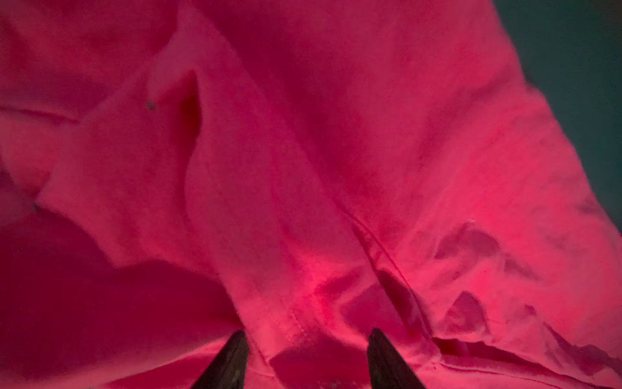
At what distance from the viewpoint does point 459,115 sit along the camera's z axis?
0.309ft

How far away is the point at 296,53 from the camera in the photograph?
7.9cm

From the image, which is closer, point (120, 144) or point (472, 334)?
point (120, 144)

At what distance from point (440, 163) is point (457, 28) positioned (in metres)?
0.049

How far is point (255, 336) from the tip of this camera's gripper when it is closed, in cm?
2.4

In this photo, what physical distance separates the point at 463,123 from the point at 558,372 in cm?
25.5

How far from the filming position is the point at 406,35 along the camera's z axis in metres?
0.082

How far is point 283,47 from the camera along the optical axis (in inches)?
3.04

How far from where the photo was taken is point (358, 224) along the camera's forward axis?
10.4 cm

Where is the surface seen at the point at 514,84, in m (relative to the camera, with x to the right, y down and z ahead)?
(0.091, -0.050, 0.095)

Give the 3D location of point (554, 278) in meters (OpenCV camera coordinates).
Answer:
(0.172, 0.047, 0.151)

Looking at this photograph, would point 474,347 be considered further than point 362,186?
Yes

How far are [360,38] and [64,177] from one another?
110 mm

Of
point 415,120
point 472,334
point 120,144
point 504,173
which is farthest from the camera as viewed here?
point 472,334

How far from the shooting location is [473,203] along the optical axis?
0.119m

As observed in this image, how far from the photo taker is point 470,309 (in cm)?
14.7

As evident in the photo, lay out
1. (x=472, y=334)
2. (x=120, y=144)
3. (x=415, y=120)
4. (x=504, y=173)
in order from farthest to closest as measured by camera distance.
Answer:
(x=472, y=334), (x=504, y=173), (x=415, y=120), (x=120, y=144)

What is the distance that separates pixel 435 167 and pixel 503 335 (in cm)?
15.6

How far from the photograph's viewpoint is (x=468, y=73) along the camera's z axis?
0.090 metres

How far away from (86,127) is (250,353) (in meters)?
0.107

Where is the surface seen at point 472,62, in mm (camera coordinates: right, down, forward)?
(68, -55, 89)

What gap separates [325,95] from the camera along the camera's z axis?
0.282 feet

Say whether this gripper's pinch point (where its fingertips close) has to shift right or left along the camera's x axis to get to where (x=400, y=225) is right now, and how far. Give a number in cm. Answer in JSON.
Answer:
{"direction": "right", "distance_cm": 4.7}

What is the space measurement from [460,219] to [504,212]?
0.028 meters

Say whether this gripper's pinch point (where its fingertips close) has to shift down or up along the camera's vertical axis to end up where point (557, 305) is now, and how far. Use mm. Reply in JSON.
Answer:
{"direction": "down", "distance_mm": 23}

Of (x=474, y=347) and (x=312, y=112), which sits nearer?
(x=312, y=112)

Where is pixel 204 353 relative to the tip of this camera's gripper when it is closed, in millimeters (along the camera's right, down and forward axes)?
(-47, 13, 7)
